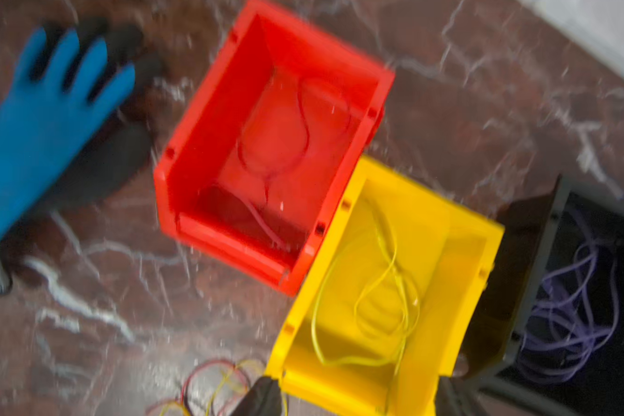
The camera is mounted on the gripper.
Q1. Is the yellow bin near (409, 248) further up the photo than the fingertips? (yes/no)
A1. Yes

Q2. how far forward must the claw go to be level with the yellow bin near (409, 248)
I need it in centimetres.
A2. 19.4

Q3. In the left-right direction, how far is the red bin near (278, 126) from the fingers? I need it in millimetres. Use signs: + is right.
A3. -78

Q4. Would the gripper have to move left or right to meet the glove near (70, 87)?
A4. left

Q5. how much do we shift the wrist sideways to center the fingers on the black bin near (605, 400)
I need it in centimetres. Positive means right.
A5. +20.2

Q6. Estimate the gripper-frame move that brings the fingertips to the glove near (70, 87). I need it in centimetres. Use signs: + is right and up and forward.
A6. -24.7, +5.5, +21.8

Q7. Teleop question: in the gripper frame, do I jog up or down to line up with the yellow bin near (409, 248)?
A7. down

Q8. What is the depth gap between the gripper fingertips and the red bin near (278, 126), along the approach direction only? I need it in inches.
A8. 9.4

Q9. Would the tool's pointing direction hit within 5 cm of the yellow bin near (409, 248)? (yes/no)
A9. No

